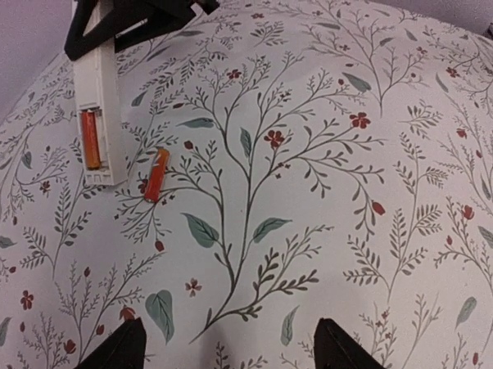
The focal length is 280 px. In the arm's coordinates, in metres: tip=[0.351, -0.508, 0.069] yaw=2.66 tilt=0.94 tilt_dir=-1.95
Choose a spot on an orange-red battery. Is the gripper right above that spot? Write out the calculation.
Orange-red battery: at (151, 195)
Where the gripper would land: (246, 335)
Error right in the picture ≈ -0.069 m
Error up in the picture ≈ 0.097 m
Picture right, in the arm's axes = (cos(yaw), sin(yaw)) = (cos(2.66), sin(2.66)) = (-0.886, 0.463)
Picture up, in the arm's axes = (-sin(yaw), cos(yaw)) = (-0.463, -0.886)
Move = error right × picture right + error up × picture up = -0.069 × (-0.886, 0.463) + 0.097 × (-0.463, -0.886) = (0.016, -0.118) m
Target = tip + move = (0.351, -0.508) + (0.016, -0.118) = (0.367, -0.626) m
Length of the move = √(0.016² + (-0.118)²) = 0.119 m
Lined up (within 0.02 m)? 0.119 ≥ 0.02, so no
